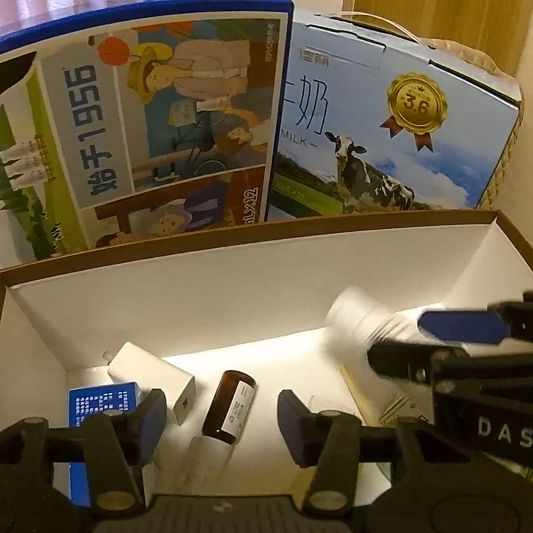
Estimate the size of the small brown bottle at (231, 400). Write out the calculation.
Actual size ~ 4.7 cm
Endpoints: (218, 439), (242, 372)
Size in the image = sqrt((242 - 218)**2 + (439 - 372)**2) = 71 px
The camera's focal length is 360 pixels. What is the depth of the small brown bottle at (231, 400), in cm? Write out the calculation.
Distance from the camera = focal length * actual size / size in the image = 360 * 4.7 / 71 = 23.8 cm
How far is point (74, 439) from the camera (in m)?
0.087
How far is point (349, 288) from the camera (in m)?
0.247
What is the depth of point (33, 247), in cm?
19.5
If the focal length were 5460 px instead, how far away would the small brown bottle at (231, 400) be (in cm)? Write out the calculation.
Distance from the camera = focal length * actual size / size in the image = 5460 * 4.7 / 71 = 361.4 cm
